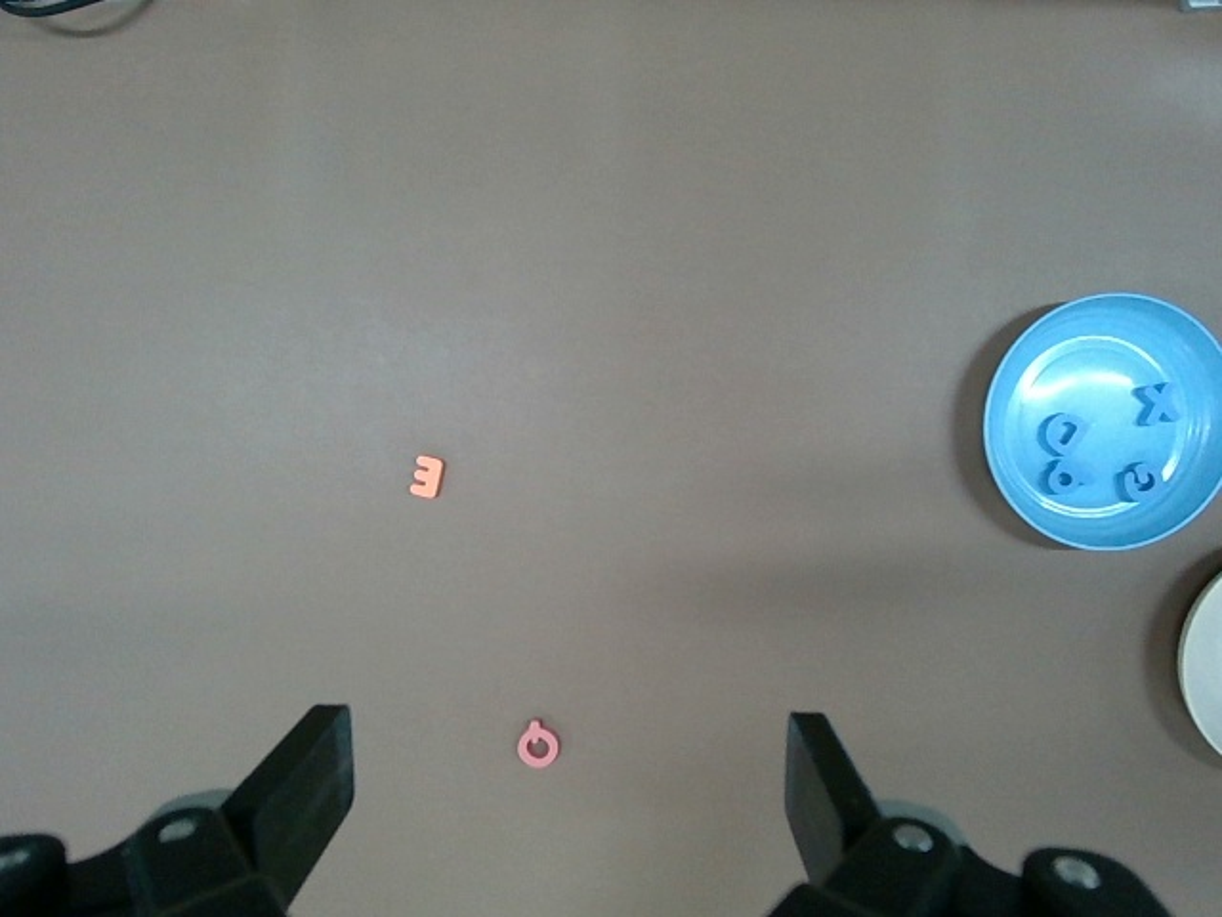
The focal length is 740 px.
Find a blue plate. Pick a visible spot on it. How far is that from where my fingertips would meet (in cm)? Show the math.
Where the fingertips would meet: at (570, 746), depth ≈ 16.4 cm
Blue plate: at (1104, 396), depth ≈ 58.1 cm
Ahead = object depth − fingertip depth = 58.1 − 16.4 = 41.7 cm
Right of the fingertips ≈ 39.7 cm
Down from the fingertips ≈ -11.8 cm
Straight-line distance = √(ahead² + right² + down²) = √(41.7² + 39.7² + (-11.8)²) = 58.8 cm
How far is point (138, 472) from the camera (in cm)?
59.5
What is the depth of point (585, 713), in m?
0.607
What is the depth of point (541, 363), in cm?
58.7
